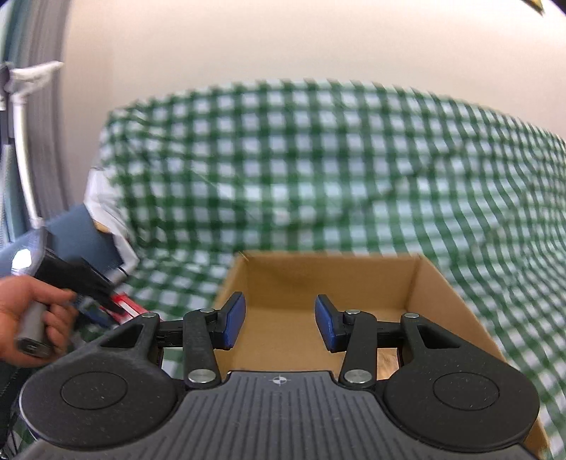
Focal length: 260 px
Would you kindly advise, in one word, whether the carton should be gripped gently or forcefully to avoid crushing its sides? Gently
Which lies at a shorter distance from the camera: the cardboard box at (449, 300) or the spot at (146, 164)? cardboard box at (449, 300)
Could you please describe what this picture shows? An open cardboard box stands in front of a green and white checked curtain, with black gripper fingers with blue tips in the foreground and blurry items at the left.
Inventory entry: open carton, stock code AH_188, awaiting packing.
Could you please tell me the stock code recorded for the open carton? AH_188
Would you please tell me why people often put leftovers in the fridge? The cold slows the growth of bacteria, so the food stays safe to eat for longer.
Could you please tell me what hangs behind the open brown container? A green and white checked curtain hangs behind the open cardboard box.
